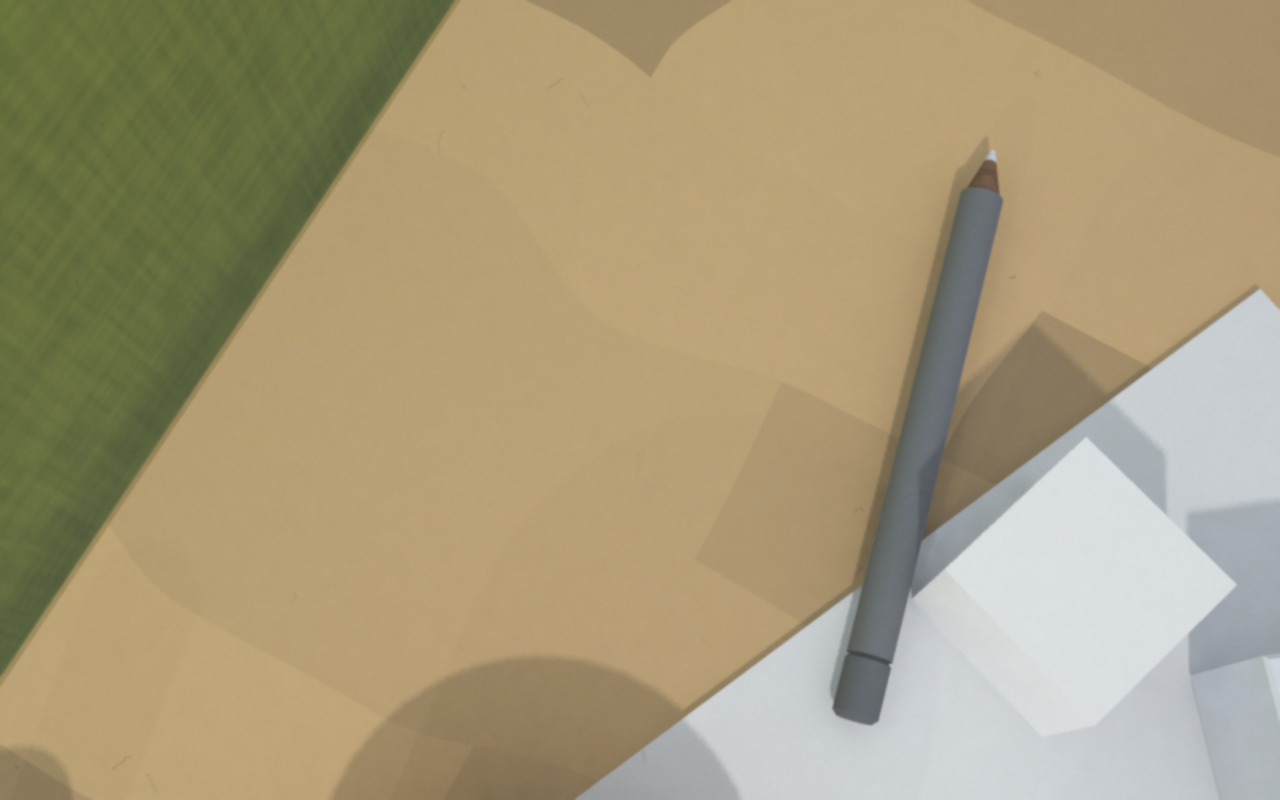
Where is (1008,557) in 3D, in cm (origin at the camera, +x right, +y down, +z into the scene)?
(6.5, 2.8, 25.5)

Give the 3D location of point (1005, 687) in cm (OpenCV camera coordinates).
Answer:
(7.0, 5.5, 27.8)

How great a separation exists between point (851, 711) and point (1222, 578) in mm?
71

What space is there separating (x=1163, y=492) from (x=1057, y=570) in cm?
5.3

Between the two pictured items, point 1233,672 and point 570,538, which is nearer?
point 1233,672

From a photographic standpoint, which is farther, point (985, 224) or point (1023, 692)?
point (985, 224)

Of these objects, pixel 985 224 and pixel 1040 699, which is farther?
pixel 985 224

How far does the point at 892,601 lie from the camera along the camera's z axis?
0.280m

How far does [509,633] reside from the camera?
291mm

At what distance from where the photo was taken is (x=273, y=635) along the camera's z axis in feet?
0.956

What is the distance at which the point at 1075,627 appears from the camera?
252 mm

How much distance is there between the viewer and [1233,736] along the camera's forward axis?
0.875 feet

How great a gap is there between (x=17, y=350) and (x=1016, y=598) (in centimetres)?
41.7

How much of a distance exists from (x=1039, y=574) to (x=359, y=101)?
20.67 inches

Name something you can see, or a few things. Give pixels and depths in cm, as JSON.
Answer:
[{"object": "pen", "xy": [919, 451], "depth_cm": 28.8}]

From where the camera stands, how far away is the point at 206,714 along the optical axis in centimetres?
28.7

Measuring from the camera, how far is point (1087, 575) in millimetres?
254

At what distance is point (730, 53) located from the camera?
326 millimetres
